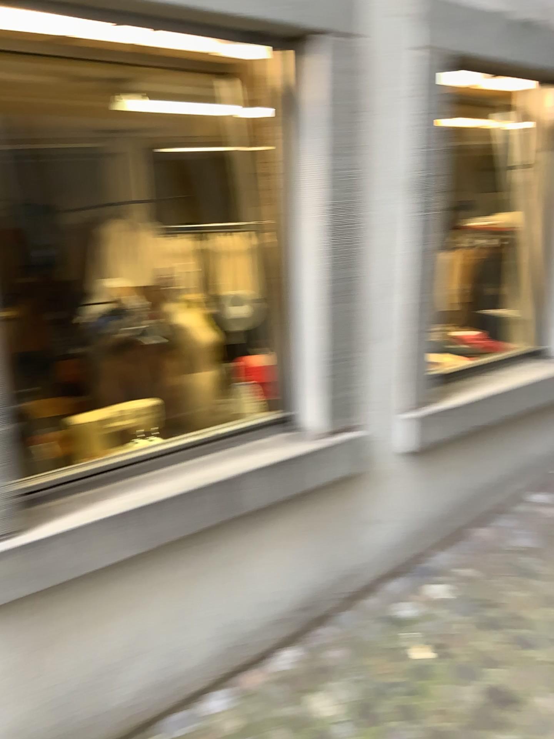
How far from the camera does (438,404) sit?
2375mm

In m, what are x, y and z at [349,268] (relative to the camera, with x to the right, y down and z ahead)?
(0.24, -0.30, 1.98)

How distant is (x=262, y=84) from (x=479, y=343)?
1618 millimetres

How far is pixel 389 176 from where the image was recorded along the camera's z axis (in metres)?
1.99

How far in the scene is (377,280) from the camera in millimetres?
2057

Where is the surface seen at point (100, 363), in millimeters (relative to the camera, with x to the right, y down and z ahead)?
(-1027, 14, 3621)

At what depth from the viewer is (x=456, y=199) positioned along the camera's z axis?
9.50ft

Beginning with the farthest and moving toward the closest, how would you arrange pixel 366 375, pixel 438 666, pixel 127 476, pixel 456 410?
pixel 456 410 > pixel 366 375 > pixel 438 666 > pixel 127 476

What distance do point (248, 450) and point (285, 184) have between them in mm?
799

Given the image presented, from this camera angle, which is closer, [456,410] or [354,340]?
[354,340]

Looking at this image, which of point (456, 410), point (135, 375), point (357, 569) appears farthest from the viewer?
point (135, 375)

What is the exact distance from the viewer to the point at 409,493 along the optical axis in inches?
94.8

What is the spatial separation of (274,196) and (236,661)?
56.3 inches

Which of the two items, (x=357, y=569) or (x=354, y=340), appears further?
(x=357, y=569)

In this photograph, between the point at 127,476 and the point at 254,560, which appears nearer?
the point at 127,476

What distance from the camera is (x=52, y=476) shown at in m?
1.66

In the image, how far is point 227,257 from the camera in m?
2.03

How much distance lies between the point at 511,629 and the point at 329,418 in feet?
2.89

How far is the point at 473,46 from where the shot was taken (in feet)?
7.04

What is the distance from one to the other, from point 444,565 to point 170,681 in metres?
1.07

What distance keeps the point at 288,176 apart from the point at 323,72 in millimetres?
307

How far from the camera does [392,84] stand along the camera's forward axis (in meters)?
1.93

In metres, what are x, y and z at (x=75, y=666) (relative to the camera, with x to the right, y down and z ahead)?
(-0.52, 0.79, 1.60)
